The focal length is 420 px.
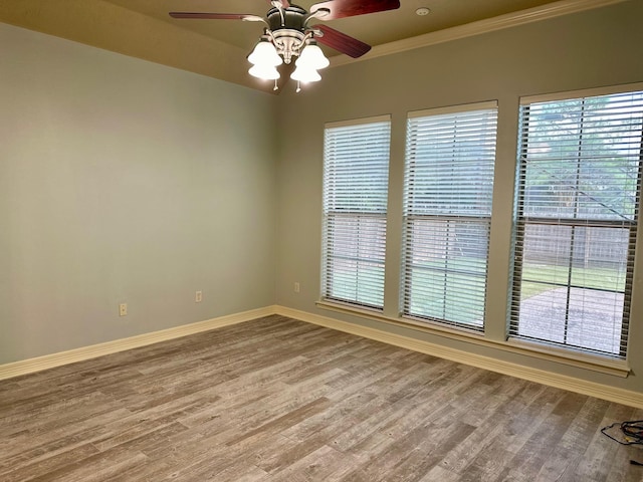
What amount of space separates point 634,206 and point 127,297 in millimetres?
4311

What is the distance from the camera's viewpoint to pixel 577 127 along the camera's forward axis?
323 centimetres

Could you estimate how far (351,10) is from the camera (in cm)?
213

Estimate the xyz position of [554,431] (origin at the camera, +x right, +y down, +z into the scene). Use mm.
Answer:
(1490, 1220, 2682)

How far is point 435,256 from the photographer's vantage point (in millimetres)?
4059

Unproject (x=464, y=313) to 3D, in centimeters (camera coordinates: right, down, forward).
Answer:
(134, 68, 390)

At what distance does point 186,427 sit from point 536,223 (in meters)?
3.05

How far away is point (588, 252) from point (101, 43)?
14.3 ft

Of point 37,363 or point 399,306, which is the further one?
point 399,306

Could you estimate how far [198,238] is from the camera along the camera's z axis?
455cm

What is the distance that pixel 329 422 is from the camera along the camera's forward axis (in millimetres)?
2723

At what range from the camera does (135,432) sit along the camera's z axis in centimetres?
254

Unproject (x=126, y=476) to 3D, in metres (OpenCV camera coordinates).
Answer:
(-0.99, 1.19, 2.12)

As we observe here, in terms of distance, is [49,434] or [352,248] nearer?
[49,434]

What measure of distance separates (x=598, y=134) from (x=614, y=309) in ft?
4.36

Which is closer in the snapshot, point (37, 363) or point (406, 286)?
point (37, 363)

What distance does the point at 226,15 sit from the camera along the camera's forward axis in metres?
2.27

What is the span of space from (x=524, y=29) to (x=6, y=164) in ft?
13.9

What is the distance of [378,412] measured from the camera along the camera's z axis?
9.44 ft

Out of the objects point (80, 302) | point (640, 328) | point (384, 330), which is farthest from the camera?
point (384, 330)

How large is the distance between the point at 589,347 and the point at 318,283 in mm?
2764

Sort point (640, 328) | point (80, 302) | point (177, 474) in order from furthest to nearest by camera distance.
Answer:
point (80, 302)
point (640, 328)
point (177, 474)

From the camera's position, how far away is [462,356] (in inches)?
152
